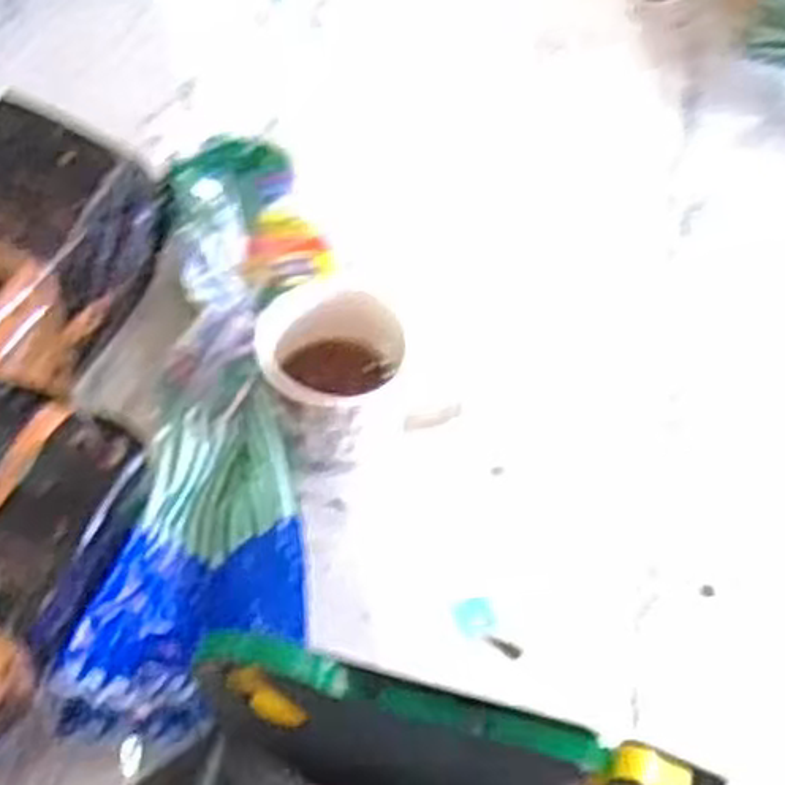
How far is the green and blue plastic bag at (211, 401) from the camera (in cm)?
67.1
